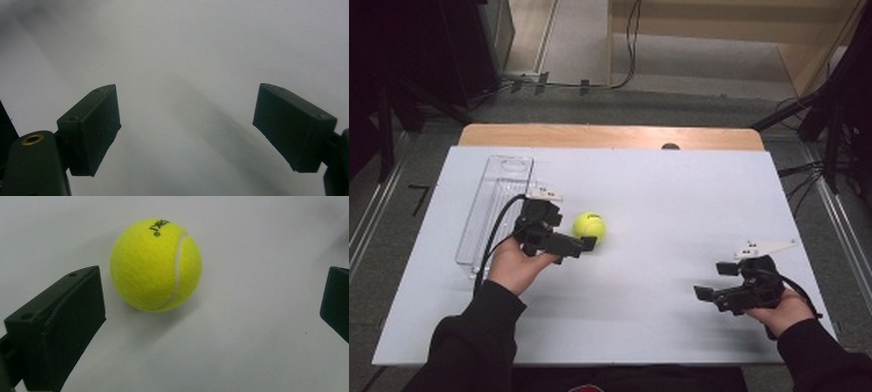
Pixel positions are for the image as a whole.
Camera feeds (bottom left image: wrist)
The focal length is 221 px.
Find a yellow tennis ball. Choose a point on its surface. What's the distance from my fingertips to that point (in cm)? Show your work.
Where the fingertips would meet: at (208, 274), depth: about 11.2 cm
Yellow tennis ball: at (156, 265), depth: about 13.1 cm
Forward = object depth - fingertip depth = 13.1 - 11.2 = 1.9 cm
Right of the fingertips: about -2.9 cm
Down from the fingertips: about -0.5 cm
Total distance = sqrt(forward^2 + right^2 + down^2) = sqrt(1.9^2 + (-2.9)^2 + (-0.5)^2) = 3.5 cm
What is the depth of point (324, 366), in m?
0.202
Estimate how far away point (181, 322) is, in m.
0.184
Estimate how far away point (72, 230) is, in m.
0.193
